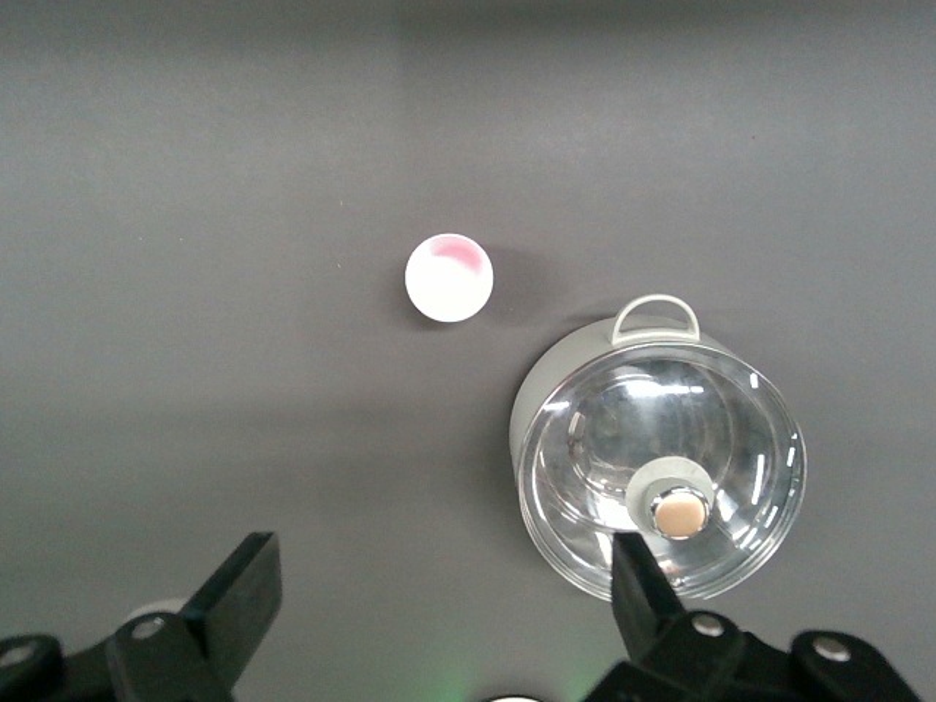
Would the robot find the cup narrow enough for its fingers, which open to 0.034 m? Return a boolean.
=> False
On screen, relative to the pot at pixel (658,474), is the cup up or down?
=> Up
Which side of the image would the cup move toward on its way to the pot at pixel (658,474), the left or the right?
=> Right
